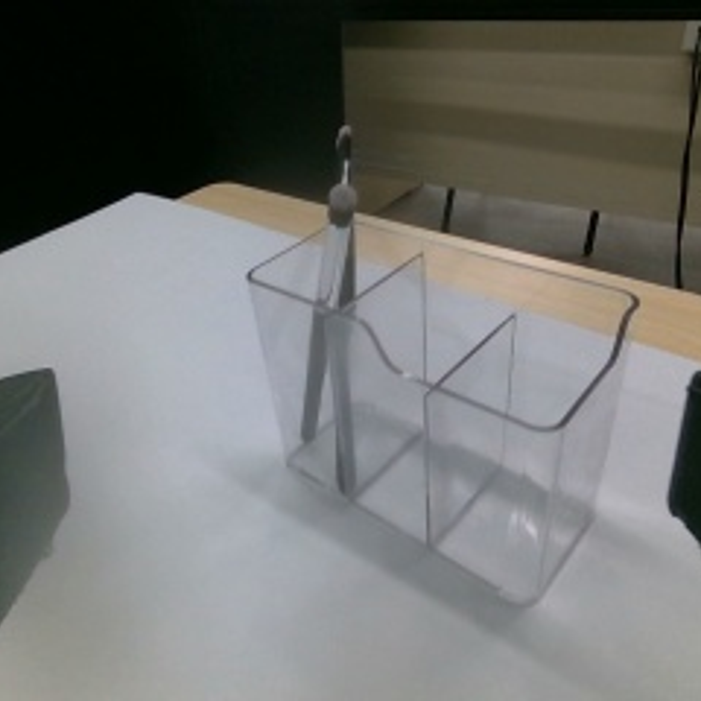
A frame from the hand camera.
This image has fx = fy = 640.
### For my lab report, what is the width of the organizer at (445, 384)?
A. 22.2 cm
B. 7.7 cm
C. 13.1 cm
C

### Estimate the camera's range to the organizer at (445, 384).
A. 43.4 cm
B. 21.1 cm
B

